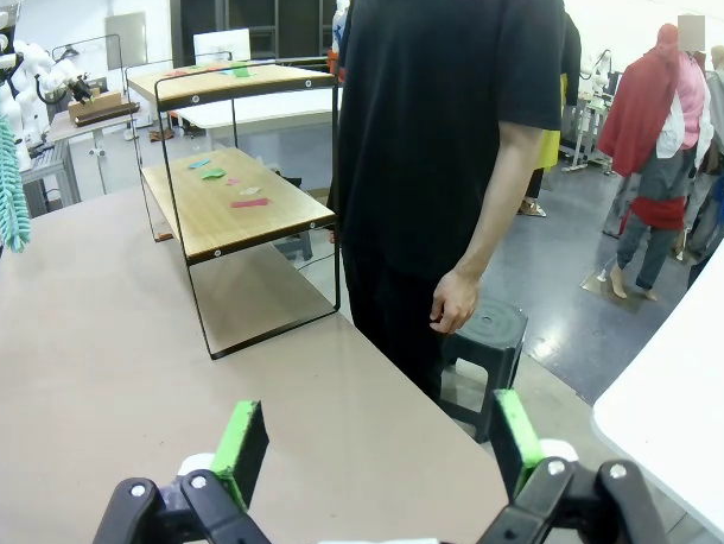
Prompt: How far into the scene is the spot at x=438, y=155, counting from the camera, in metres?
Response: 0.64 m

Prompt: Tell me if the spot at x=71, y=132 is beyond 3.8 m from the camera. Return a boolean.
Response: false

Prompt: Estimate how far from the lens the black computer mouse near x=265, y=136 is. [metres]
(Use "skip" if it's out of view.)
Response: skip

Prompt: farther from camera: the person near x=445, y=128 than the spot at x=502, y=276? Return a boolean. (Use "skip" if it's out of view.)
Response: false

